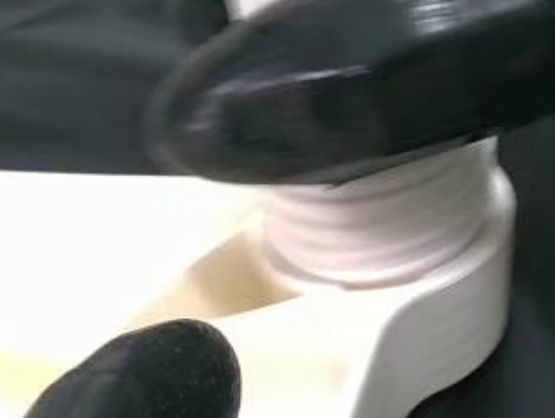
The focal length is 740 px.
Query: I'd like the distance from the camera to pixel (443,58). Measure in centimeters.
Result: 9.9 centimeters
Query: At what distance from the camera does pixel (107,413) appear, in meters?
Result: 0.073 meters
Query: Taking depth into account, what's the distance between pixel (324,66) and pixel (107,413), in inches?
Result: 2.1 inches
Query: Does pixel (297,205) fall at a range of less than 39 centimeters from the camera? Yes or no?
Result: yes
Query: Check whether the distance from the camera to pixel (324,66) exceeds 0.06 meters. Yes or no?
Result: yes
